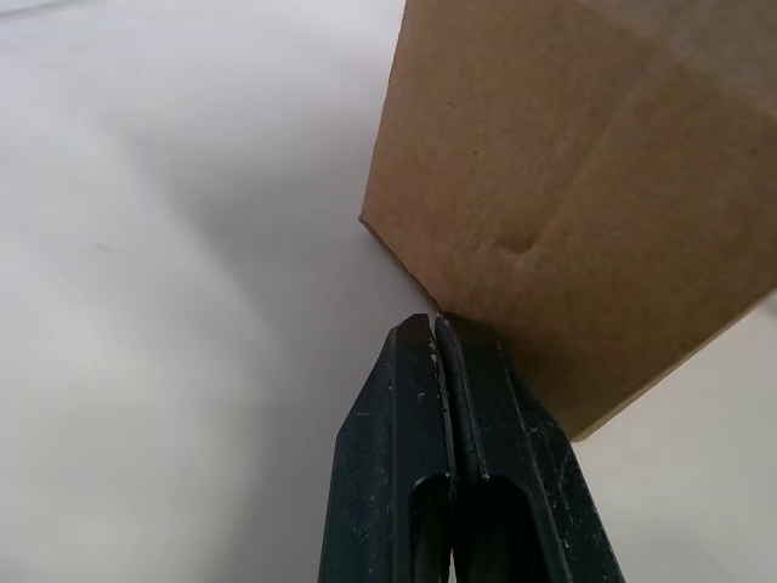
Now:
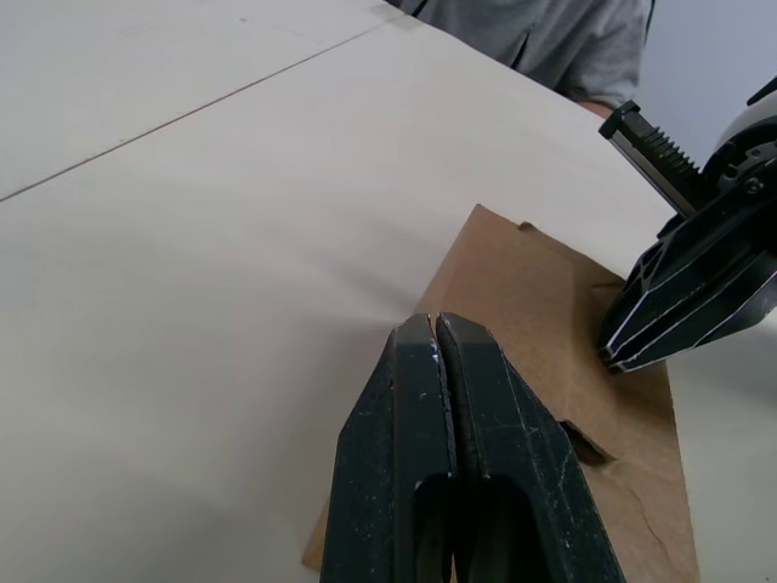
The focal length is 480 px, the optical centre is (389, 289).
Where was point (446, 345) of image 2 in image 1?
on the gripper
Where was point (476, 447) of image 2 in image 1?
on the gripper
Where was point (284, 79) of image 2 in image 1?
out of view
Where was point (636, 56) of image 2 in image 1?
out of view
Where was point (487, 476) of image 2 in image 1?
on the gripper
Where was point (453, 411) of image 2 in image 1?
on the gripper
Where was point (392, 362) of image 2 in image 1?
on the gripper
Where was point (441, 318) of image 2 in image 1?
on the gripper
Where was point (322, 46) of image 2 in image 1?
out of view
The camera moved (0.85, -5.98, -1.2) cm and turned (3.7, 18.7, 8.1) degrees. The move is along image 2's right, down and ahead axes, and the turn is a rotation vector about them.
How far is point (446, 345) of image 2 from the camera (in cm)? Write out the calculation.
In image 1: it moves with the camera, so can't triangulate
Estimated depth ~ 7.9 cm
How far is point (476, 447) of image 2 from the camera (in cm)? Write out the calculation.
In image 1: it moves with the camera, so can't triangulate
Estimated depth ~ 5.9 cm
